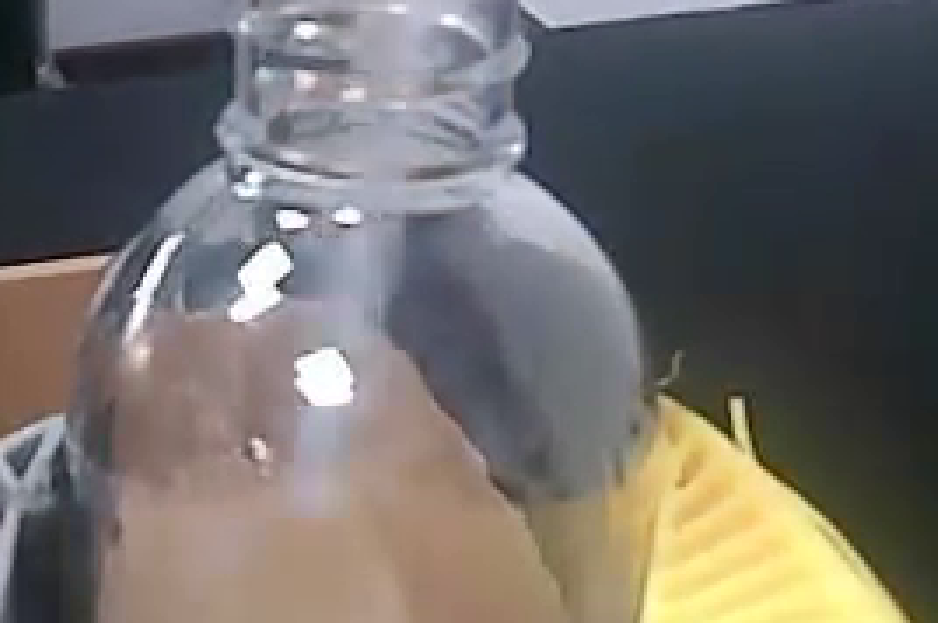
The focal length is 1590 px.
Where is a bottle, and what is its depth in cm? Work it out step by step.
Position in the image: (362, 418)
Edge pixels: (68, 474), (652, 474)
Apparent span = 652 - 68 = 584 px
True span ≈ 4.0 cm
Distance = focal length * true span / apparent span = 1590 * 4.0 / 584 = 10.9 cm
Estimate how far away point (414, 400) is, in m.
0.101
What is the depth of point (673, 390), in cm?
41.6
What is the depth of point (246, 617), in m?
0.103
